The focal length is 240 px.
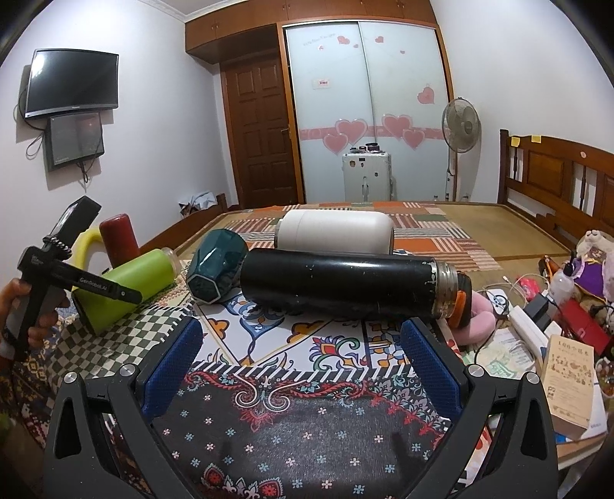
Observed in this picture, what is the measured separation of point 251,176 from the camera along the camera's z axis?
2.797m

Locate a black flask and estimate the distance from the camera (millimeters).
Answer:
(342,284), 199 millimeters

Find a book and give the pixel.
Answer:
(572, 384)

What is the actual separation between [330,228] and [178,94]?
2.363 meters

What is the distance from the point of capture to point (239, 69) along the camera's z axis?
2169mm

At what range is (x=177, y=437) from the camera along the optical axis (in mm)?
113

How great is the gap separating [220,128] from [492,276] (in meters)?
3.030

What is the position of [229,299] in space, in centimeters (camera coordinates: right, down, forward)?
(-8.7, 5.5, 28.2)

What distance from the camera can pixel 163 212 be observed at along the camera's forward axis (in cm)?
167.3

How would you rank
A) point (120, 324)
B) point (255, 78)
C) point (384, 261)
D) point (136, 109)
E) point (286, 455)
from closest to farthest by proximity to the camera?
1. point (286, 455)
2. point (384, 261)
3. point (120, 324)
4. point (136, 109)
5. point (255, 78)

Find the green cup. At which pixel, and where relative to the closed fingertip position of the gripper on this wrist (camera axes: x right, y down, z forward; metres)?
(130, 284), offset (-0.224, 0.003, 0.122)

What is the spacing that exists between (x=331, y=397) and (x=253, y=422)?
0.058 meters

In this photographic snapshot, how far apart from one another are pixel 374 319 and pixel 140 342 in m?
0.255

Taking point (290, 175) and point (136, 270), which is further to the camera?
point (290, 175)

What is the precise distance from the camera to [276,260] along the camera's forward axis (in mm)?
226

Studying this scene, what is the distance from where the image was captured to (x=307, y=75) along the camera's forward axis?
1683mm

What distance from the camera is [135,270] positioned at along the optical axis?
0.265 m

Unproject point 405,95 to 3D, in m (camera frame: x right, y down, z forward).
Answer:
(0.939, -1.411, 1.609)

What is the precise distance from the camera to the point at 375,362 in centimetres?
17.2

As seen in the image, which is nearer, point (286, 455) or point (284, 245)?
point (286, 455)

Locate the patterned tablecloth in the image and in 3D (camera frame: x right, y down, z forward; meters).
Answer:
(307, 422), at (0.005, 0.113, 0.130)
